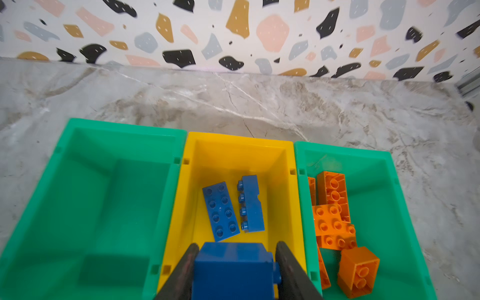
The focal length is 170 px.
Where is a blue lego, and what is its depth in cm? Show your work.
Location: (222, 217)
Opposite edges: (208, 214), (232, 208)
Size in pixels = √((232 − 208)² + (214 − 208)²) = 25 px
Physical size ≈ 3.0 cm
Depth = focal length × physical size / size in pixels = 170 × 3.0 / 25 = 20.4 cm
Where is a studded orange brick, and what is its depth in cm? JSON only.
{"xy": [330, 181], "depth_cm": 24.0}
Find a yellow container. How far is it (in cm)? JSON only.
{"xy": [220, 157], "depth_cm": 21.2}
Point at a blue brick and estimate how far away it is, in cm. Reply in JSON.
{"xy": [235, 269], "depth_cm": 7.7}
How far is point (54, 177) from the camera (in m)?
0.154
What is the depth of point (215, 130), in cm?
27.5
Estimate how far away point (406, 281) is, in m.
0.167
